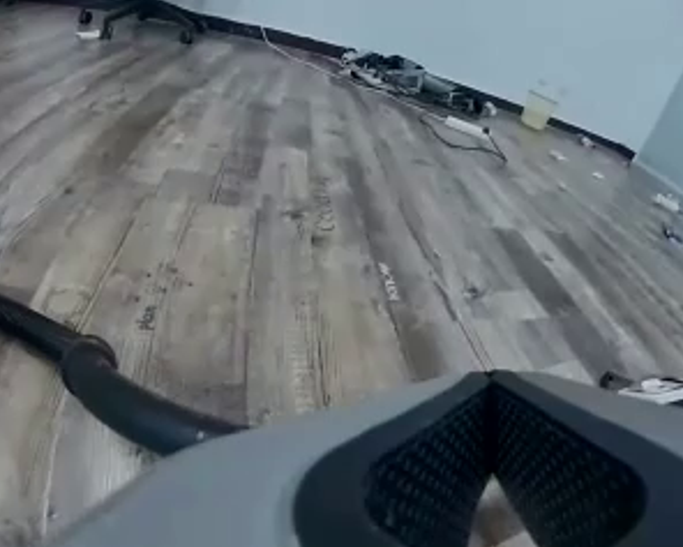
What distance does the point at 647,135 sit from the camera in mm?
2337

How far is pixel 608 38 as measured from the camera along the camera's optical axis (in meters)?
1.83

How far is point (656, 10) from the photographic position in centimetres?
159.4

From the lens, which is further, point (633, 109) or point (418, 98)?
point (633, 109)

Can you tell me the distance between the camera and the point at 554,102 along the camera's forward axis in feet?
6.24

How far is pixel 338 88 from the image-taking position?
57.91 inches

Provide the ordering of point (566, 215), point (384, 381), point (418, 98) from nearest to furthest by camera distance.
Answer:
1. point (384, 381)
2. point (566, 215)
3. point (418, 98)

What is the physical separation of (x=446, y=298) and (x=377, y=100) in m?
1.23

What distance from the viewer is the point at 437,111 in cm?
159.6

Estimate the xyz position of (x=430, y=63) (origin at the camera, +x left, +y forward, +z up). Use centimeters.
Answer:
(-51.6, 204.7, 141.1)

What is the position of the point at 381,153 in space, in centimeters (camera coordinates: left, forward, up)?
(-10.6, 100.0, 35.1)

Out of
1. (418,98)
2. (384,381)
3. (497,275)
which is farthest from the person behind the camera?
(418,98)

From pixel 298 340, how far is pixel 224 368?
3.75 inches

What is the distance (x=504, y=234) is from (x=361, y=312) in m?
0.46

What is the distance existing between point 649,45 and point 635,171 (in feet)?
4.21

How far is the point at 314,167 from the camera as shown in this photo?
2.782ft

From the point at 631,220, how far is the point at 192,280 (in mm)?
1500

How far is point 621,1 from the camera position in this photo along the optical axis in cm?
160.9

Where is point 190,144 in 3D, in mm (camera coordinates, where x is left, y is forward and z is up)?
(359, 801, 276)

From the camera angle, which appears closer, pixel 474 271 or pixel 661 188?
pixel 474 271

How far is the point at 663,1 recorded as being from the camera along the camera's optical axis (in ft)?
5.00

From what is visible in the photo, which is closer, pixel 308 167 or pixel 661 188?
pixel 308 167

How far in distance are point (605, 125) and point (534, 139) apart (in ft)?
4.83
